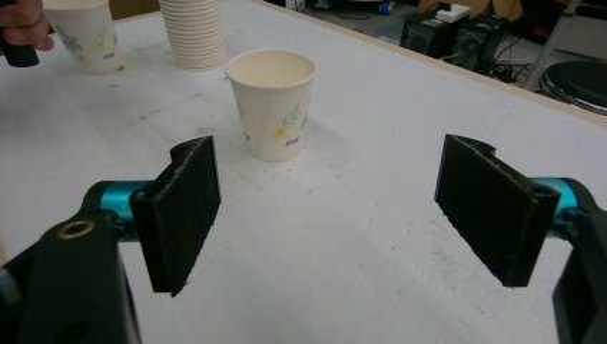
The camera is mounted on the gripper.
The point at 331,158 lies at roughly 293mm from the camera.
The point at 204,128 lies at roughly 323mm from the camera.
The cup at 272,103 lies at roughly 237mm from the camera.
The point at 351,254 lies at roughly 218mm from the camera.
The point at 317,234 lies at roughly 230mm from the camera.
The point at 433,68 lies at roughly 444mm from the camera.
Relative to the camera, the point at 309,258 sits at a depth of 215mm.
